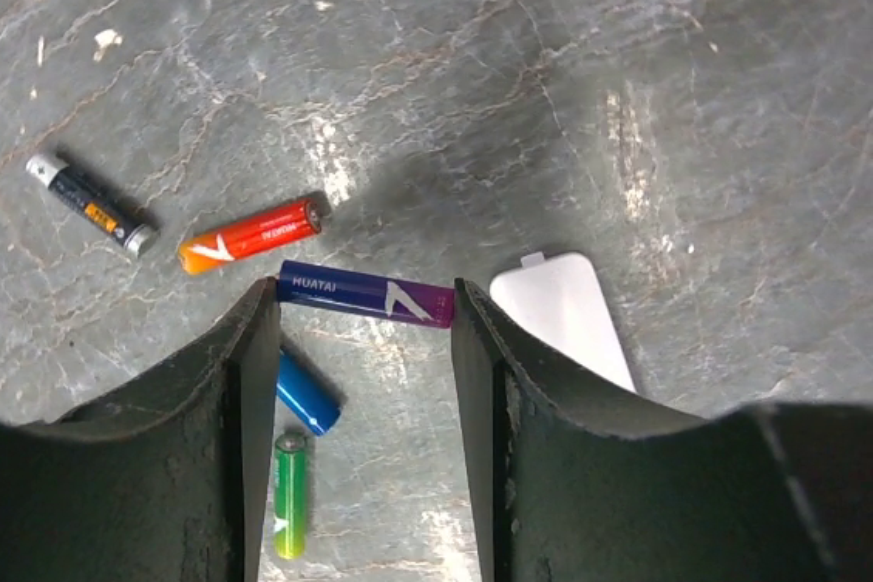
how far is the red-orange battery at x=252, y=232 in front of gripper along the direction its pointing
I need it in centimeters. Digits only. 2.3
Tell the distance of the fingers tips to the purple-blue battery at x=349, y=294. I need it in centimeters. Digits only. 0.7
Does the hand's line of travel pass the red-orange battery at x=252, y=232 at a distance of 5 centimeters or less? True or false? true
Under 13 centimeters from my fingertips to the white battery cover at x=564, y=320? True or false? true
